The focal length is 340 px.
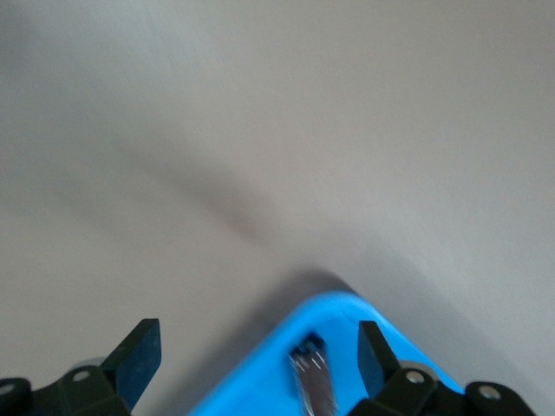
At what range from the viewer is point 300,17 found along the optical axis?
0.736ft

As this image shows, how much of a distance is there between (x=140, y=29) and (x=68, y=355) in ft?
0.808

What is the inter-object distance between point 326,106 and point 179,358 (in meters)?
0.224

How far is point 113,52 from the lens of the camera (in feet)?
0.724

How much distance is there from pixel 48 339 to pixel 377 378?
0.834ft

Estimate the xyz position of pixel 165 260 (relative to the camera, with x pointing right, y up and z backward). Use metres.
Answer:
(-0.086, -0.036, -0.249)

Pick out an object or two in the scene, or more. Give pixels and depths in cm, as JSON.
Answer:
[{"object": "tray", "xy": [347, 316], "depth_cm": 26.2}, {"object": "capacitor", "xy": [313, 390], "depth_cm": 24.7}]

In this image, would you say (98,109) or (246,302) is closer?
(98,109)

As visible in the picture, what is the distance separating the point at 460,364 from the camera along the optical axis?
283 millimetres

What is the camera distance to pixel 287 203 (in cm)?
24.7

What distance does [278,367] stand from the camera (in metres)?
0.267

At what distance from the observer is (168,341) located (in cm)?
26.2

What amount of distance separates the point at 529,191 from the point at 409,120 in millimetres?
113

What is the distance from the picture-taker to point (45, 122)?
0.226 m

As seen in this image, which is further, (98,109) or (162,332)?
(162,332)

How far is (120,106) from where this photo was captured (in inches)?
8.95

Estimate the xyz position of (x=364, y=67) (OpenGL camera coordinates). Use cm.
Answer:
(5.9, 10.1, -23.3)

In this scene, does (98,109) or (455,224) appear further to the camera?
(455,224)
